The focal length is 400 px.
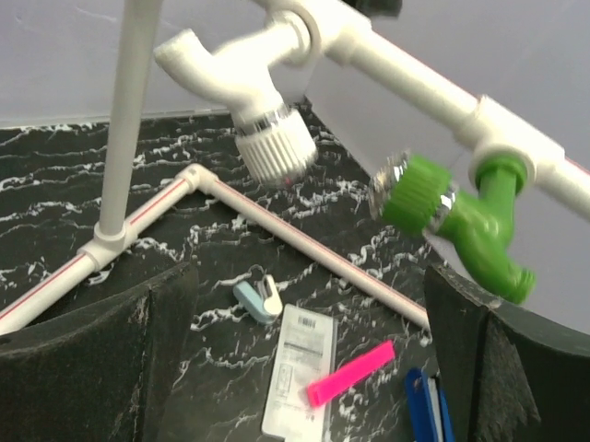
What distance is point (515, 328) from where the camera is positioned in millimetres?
80

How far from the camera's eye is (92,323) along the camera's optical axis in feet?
0.30

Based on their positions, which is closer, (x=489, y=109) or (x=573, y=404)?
(x=573, y=404)

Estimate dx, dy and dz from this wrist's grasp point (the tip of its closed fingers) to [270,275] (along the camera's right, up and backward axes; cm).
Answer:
(-4.0, -6.1, -44.3)

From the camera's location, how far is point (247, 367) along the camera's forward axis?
48.9 centimetres

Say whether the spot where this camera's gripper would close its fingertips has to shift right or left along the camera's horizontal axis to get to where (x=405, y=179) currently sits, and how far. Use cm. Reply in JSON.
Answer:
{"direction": "right", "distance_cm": 4.5}

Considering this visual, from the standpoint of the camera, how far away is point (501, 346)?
81mm

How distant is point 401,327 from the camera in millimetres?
616

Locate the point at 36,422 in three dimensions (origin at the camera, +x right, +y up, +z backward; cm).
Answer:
(-4.4, -3.4, -7.1)

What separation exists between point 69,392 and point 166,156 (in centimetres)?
63.6

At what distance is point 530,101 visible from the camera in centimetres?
62.1

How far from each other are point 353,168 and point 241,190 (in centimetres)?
28.1

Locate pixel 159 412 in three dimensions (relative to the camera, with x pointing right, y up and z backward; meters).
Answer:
(-0.040, -0.057, -0.120)

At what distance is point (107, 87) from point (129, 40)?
43.2 cm

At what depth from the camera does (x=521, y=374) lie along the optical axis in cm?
7.3

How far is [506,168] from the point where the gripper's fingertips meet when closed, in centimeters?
13.8

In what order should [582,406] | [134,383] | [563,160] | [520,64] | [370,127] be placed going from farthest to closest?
[370,127], [520,64], [563,160], [134,383], [582,406]

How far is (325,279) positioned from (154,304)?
521 mm

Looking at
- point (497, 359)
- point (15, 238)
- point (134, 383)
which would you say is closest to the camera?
point (497, 359)

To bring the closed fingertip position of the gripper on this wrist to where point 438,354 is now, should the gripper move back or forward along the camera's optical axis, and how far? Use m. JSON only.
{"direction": "back", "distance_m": 0.020}

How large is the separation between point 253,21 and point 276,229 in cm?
41.2

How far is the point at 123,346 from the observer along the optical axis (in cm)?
9.9

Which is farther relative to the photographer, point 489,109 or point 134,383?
point 489,109

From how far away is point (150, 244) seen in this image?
55.6 centimetres

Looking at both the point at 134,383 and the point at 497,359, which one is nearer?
the point at 497,359

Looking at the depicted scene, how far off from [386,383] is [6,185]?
0.56m

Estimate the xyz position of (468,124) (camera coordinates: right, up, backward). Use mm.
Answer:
(110, 61, -243)
